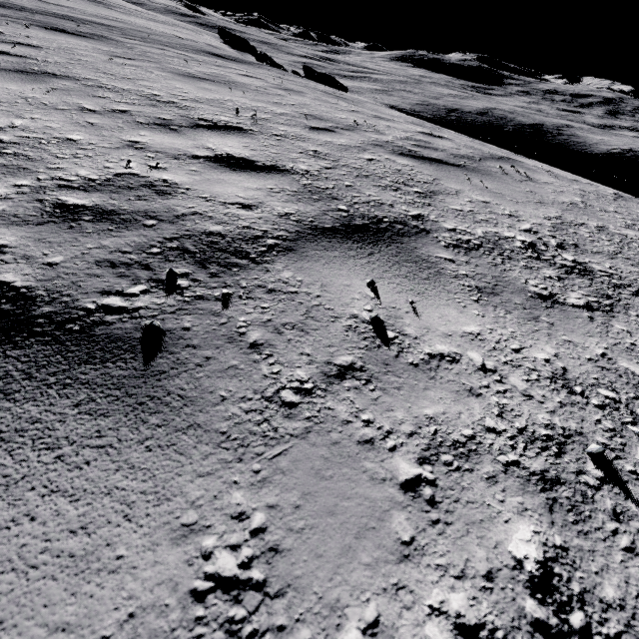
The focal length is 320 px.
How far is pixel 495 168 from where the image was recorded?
13.2ft

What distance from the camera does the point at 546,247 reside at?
2.19 meters

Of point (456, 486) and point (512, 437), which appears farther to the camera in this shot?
point (512, 437)

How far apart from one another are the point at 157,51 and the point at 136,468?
30.7ft

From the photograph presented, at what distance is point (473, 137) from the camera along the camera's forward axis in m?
70.8

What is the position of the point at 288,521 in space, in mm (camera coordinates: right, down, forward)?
(-65, 417, 659)

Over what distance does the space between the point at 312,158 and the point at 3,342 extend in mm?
2569

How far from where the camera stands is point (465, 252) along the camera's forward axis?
187 cm

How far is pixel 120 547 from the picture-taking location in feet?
1.90

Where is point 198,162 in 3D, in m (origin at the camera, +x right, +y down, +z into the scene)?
(-0.83, -1.08, 2.20)

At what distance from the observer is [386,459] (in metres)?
0.80

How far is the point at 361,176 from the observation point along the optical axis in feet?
8.75

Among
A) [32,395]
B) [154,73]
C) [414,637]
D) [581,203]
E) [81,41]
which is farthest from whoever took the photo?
[81,41]

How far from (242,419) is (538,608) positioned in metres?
0.72

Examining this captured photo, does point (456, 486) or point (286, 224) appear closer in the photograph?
point (456, 486)

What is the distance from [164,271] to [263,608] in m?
1.07

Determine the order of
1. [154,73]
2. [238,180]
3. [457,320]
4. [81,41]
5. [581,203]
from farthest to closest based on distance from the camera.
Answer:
[81,41]
[154,73]
[581,203]
[238,180]
[457,320]

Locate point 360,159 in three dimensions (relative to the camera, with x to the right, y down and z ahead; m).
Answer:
(0.40, -1.56, 3.10)

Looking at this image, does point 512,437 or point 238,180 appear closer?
point 512,437

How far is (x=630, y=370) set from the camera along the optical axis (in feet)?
4.19

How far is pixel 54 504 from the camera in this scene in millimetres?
609

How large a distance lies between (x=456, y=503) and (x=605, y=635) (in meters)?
0.32

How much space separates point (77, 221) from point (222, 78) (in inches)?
227
